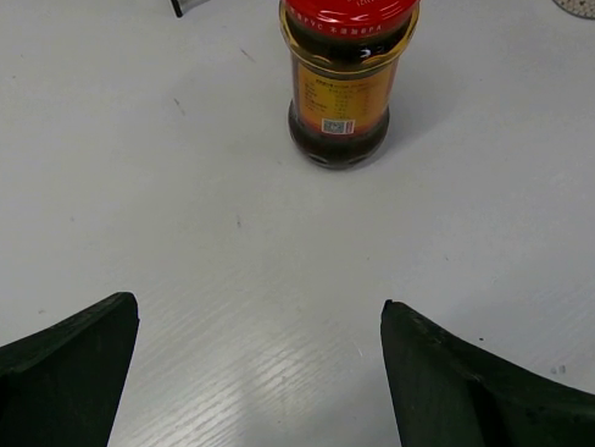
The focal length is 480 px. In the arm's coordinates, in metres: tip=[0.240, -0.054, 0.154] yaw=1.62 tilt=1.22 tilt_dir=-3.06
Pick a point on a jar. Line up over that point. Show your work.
Jar: pixel (350, 60)
Where the gripper would land: (285, 362)
Offset right in the image: about 0.036 m
Offset up in the image: about 0.124 m
Image right, in the arm's axes = (cos(yaw), sin(yaw)) = (cos(1.62), sin(1.62)) = (-0.049, 0.999)
Image up, in the arm's axes = (-sin(yaw), cos(yaw)) = (-0.999, -0.049)
Move = offset right * image right + offset up * image up = 0.036 * (-0.049, 0.999) + 0.124 * (-0.999, -0.049) = (-0.126, 0.030) m
Target = tip + move = (0.240, -0.054) + (-0.126, 0.030) = (0.114, -0.024) m
Distance to move = sqrt((-0.126)^2 + 0.030^2) = 0.130 m
Already lined up (within 0.02 m)? 0.130 >= 0.02, so no
